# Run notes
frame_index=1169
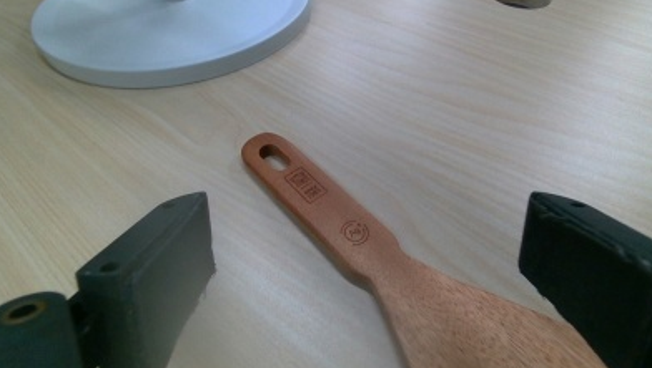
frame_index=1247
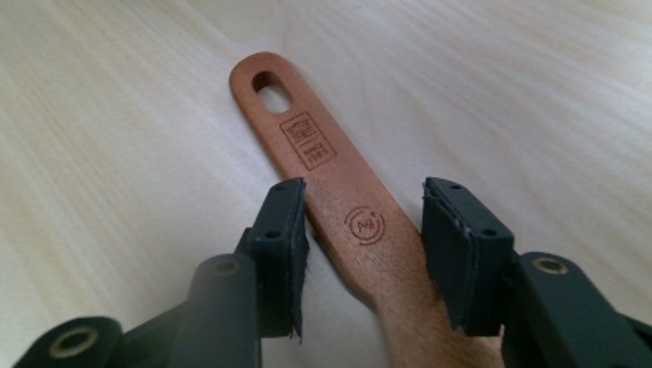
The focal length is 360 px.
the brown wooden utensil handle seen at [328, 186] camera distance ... 3.7 inches
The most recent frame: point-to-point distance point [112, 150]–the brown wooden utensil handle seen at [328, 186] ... 3.3 inches
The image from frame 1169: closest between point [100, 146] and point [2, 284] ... point [2, 284]
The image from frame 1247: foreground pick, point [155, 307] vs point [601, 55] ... point [155, 307]
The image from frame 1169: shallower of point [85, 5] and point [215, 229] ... point [215, 229]
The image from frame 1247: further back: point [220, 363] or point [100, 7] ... point [100, 7]
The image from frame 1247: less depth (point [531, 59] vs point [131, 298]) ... point [131, 298]
